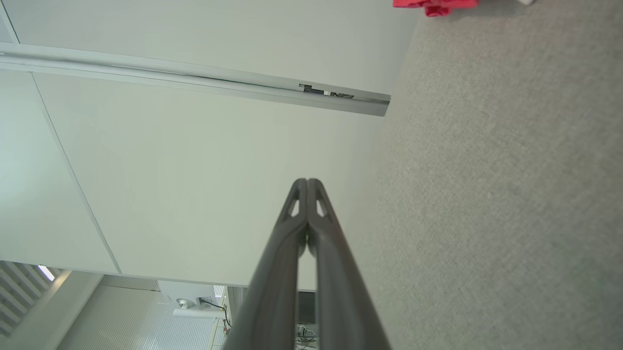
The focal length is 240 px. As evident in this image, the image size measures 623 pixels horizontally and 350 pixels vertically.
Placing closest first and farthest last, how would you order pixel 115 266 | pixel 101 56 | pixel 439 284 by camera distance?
1. pixel 439 284
2. pixel 101 56
3. pixel 115 266

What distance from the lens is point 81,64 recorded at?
24.70 inches

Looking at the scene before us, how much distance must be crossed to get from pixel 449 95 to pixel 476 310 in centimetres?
18.0

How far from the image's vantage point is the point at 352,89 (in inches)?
26.59

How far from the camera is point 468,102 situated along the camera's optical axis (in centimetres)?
19.5

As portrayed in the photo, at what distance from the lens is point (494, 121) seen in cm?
16.8

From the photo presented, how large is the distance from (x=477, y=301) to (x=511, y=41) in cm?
18.5

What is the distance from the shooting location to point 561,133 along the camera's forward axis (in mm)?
123

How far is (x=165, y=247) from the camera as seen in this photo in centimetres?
102.8

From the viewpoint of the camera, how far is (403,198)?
279 mm

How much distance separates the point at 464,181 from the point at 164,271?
1.34m

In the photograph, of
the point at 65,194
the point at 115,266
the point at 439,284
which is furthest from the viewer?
the point at 115,266

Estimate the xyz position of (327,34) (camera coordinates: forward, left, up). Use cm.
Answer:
(59.7, -4.4, 34.5)

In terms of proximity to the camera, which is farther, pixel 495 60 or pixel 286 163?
pixel 286 163

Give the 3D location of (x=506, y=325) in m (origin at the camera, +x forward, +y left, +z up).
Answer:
(0.141, -0.122, -0.097)

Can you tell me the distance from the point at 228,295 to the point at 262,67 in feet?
3.95

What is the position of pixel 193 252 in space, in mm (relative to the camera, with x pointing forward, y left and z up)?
(1052, 520, -360)

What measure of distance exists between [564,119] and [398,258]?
0.20m

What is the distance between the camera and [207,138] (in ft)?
2.45

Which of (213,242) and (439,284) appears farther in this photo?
(213,242)

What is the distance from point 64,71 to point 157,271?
911mm

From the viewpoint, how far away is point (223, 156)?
30.81 inches

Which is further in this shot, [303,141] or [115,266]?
[115,266]
